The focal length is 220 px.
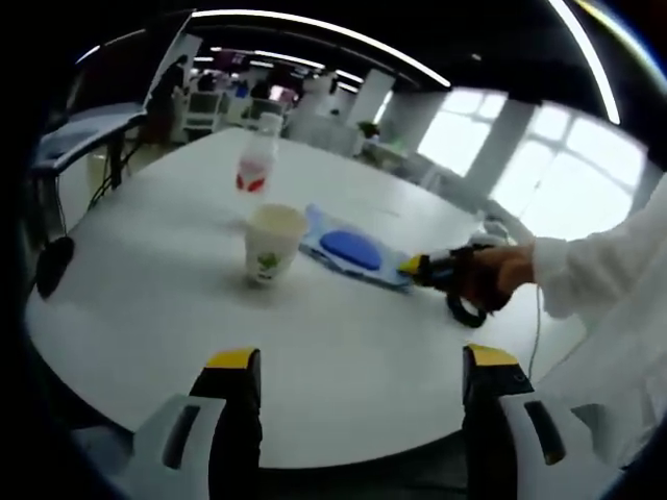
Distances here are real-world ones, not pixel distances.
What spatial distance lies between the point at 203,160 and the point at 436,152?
4140 mm

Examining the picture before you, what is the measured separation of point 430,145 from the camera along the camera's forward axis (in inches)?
150.97

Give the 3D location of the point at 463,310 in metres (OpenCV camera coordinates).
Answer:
(0.196, 0.099, 0.364)

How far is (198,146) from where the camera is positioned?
0.514 meters

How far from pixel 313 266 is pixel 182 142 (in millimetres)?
3332

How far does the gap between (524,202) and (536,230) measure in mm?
387

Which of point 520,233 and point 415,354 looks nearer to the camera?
point 415,354

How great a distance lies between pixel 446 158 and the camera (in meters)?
3.416

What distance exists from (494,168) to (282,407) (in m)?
3.348

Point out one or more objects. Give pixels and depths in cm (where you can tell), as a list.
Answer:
- white table (156, 302)
- clear water bottle (256, 156)
- flat wipes pack (351, 250): 37.1 cm
- paper cup (273, 242): 21.1 cm

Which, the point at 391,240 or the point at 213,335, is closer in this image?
the point at 213,335

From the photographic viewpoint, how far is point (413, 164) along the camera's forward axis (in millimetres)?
3025

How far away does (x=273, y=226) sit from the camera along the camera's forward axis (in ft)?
0.831

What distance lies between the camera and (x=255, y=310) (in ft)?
0.724

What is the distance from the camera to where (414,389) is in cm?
21.8

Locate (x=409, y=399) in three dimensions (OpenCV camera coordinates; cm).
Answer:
(5.9, 15.9, 20.5)

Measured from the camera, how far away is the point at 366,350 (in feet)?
0.793

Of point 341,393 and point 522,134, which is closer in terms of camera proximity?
point 341,393
